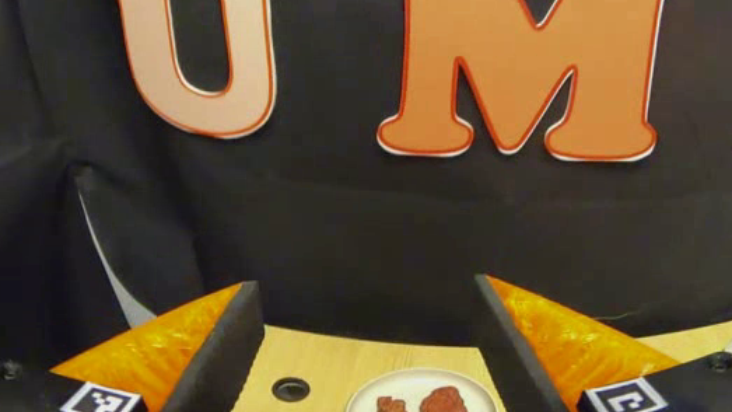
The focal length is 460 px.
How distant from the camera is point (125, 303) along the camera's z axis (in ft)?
3.291

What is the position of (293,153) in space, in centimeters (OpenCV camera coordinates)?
(-10.7, -8.6, 64.9)

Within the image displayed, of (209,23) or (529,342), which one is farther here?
(209,23)

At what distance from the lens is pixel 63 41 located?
65.4 centimetres

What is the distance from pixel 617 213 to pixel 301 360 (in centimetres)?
55.7

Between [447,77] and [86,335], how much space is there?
97.6cm

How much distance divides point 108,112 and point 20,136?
0.640ft

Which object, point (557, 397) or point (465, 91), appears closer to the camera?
point (557, 397)

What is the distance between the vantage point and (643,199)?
1.825 ft

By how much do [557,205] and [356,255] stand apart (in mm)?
326

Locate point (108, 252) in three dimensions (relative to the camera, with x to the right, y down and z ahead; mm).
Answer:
(-601, 162, 945)

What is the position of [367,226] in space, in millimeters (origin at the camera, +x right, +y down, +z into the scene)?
(2, 36, 689)

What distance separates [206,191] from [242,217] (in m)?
0.083

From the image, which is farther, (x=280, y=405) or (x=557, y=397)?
(x=280, y=405)

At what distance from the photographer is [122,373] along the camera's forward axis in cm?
10.1

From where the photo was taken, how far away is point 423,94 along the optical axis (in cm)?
54.3

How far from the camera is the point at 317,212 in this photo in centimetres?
69.8

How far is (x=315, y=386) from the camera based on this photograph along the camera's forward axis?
0.667 m

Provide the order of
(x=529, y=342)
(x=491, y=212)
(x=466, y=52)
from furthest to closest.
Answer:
(x=491, y=212) → (x=466, y=52) → (x=529, y=342)

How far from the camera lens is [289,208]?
70.9 cm

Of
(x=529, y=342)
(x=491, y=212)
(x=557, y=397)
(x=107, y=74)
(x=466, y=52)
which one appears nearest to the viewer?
(x=557, y=397)

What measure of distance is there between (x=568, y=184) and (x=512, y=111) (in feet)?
0.476

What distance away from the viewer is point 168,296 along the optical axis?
1031 millimetres
